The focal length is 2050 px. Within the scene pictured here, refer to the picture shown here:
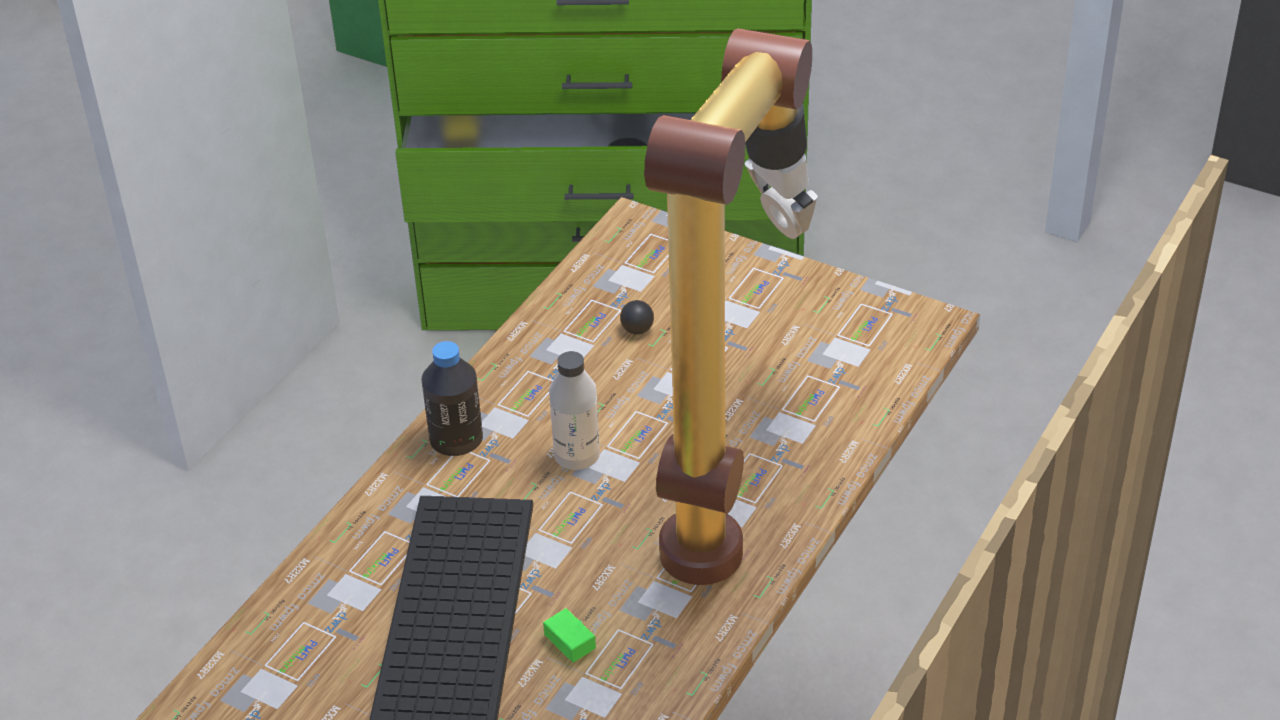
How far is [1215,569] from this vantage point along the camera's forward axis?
3480mm

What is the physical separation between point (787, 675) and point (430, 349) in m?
1.045

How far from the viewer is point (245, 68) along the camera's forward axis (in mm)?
3491

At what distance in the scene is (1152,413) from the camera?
2.345 m

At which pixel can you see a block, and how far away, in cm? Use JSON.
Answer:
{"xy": [569, 635], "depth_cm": 215.8}

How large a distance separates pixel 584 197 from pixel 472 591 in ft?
4.868

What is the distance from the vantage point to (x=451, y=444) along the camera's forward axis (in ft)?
7.823

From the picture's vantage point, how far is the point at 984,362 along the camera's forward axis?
3.886 m

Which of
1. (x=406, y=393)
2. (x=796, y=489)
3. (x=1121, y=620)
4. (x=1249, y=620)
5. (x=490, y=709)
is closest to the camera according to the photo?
(x=490, y=709)

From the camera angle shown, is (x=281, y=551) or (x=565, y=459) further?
(x=281, y=551)

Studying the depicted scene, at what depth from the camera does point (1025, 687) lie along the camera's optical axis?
218.0 cm

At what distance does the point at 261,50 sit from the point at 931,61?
5.710ft

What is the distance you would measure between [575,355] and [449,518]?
0.759ft

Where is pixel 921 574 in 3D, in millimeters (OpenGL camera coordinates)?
(480, -366, -3490)

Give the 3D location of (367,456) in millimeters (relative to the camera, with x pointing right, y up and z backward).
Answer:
(-498, -177, -3743)

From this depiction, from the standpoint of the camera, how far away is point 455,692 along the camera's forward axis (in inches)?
83.33

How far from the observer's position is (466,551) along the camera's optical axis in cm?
226.0
